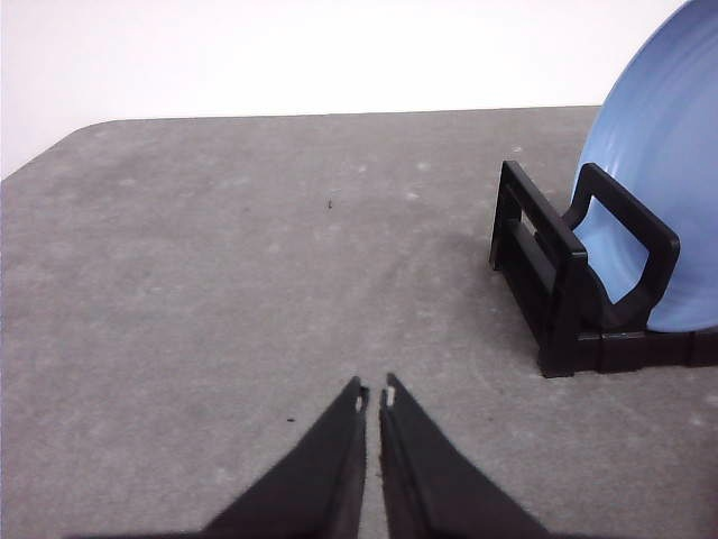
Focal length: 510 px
In terms of distance from the camera, by what margin does the spot at (219, 18) exceed the spot at (622, 121)? Answer: roughly 28.4 centimetres
Would you say the spot at (380, 474) sits under 40 centimetres away from the camera? Return a boolean. Answer: true
How far off is the spot at (445, 500) from whoever took this picture? Answer: roughly 7.4 centimetres
I want to know how far the spot at (622, 121) is from the spot at (66, 44). Answer: roughly 67.1 centimetres
